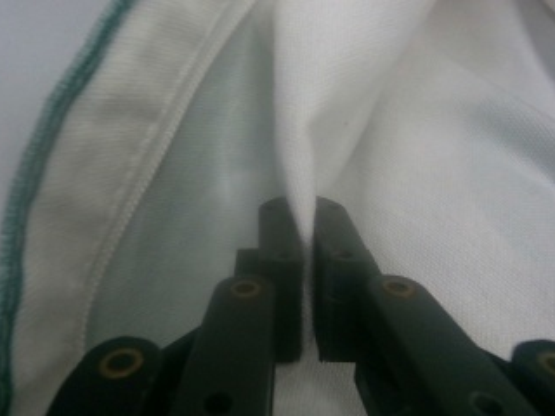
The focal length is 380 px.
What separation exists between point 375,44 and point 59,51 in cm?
13.0

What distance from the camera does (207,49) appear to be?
11.9 centimetres

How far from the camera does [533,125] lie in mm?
130

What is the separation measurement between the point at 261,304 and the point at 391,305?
0.88 inches

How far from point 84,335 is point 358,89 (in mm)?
107

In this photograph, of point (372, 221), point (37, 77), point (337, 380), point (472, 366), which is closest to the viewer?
point (472, 366)

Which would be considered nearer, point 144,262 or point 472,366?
point 472,366

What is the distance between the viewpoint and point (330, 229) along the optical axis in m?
0.089

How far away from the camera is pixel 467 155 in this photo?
13.2 cm

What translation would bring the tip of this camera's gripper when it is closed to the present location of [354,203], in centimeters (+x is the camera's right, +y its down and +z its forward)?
(1.9, -0.8, 0.8)

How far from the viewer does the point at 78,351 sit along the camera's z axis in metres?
0.101

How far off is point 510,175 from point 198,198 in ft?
0.342

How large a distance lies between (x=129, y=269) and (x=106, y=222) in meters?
0.016

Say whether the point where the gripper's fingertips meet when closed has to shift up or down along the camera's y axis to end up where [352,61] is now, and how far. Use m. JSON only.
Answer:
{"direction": "up", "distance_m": 0.046}

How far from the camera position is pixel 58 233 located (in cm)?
10.8

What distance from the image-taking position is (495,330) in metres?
0.105

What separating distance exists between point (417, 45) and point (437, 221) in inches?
2.88

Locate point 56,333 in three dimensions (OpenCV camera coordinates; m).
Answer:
(-0.060, 0.034, 0.099)

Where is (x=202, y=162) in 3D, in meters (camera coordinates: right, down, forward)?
(-0.024, -0.015, 0.120)

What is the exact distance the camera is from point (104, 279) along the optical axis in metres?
0.111

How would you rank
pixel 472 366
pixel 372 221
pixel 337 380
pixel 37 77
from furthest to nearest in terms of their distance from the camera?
pixel 37 77 > pixel 372 221 > pixel 337 380 > pixel 472 366

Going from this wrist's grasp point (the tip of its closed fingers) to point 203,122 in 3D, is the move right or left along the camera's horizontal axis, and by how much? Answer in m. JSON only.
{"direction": "left", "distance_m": 0.029}

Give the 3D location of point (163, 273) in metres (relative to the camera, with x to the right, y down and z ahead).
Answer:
(-0.033, 0.019, 0.110)

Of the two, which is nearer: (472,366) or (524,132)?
(472,366)

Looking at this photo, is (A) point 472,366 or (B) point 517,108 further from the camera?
(B) point 517,108

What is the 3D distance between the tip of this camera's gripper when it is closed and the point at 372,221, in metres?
0.025

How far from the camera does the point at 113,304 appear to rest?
0.358ft
